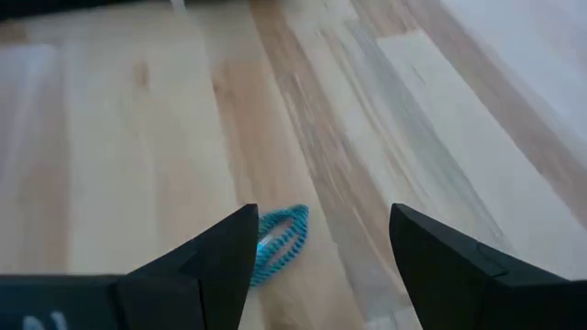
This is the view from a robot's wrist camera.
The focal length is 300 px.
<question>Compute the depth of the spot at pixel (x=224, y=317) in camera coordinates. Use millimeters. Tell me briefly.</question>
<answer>71 mm from the camera.</answer>
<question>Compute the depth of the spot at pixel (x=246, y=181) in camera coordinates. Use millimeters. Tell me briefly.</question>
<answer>169 mm from the camera.</answer>
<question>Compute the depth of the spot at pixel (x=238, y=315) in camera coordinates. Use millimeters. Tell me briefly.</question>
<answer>82 mm from the camera.</answer>
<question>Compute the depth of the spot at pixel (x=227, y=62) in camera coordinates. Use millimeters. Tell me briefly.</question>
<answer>219 mm from the camera.</answer>
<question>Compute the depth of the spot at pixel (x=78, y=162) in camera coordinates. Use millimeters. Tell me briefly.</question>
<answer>175 mm from the camera.</answer>
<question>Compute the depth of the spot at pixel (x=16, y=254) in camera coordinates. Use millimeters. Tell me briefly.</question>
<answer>147 mm from the camera.</answer>
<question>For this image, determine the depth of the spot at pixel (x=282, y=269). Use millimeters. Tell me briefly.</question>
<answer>Looks like 144 mm.</answer>
